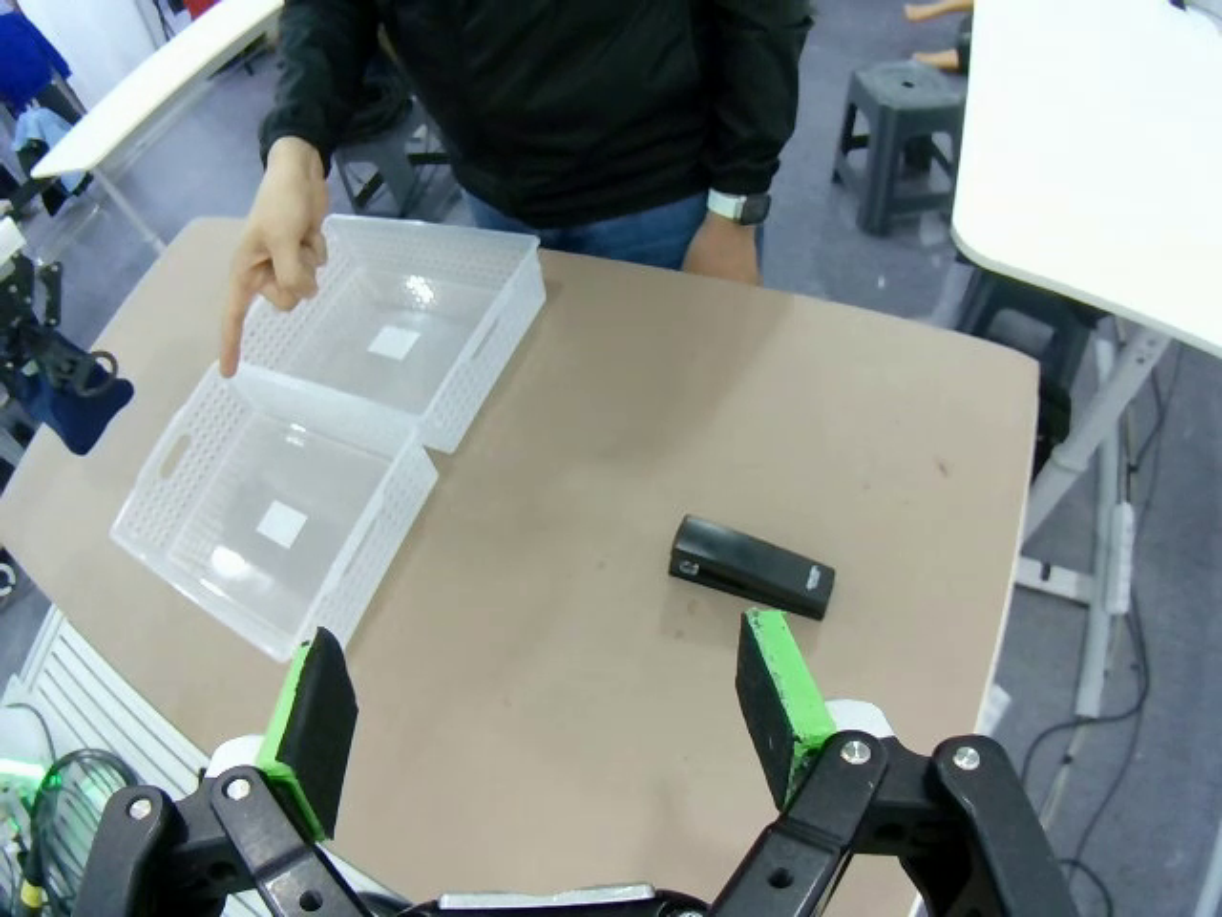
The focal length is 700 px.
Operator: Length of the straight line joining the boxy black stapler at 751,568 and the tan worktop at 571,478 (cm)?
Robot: 17.8 cm
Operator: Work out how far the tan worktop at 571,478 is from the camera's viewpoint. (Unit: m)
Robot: 0.565 m
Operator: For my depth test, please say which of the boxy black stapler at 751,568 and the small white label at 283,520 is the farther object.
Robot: the small white label
